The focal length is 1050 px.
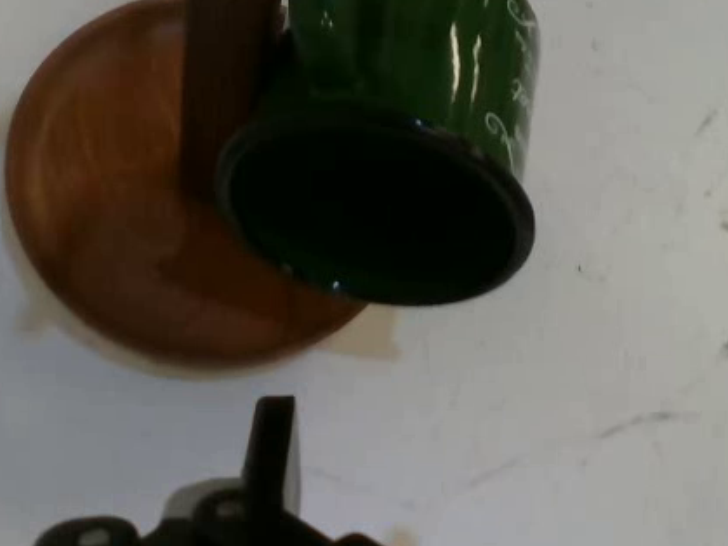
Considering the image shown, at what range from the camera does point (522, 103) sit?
29.4 cm

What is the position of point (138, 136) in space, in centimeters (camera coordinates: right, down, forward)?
(-8.5, -5.2, 39.3)

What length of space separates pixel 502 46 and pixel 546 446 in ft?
0.51

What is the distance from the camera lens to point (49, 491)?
0.34 metres

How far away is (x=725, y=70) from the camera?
17.93 inches

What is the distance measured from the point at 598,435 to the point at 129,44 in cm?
23.1

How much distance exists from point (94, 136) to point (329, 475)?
0.499 feet

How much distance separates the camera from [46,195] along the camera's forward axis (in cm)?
37.6

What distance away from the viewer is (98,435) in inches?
13.95

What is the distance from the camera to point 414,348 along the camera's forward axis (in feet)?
1.26

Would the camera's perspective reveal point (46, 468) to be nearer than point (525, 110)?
No

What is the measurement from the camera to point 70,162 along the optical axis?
1.260ft

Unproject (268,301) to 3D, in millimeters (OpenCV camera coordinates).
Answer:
(-34, 10, 378)

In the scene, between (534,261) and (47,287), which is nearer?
(47,287)

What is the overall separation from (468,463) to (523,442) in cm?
2.2

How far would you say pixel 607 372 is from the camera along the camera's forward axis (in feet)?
1.29

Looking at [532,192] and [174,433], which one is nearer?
[174,433]

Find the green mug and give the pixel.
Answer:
(388, 146)
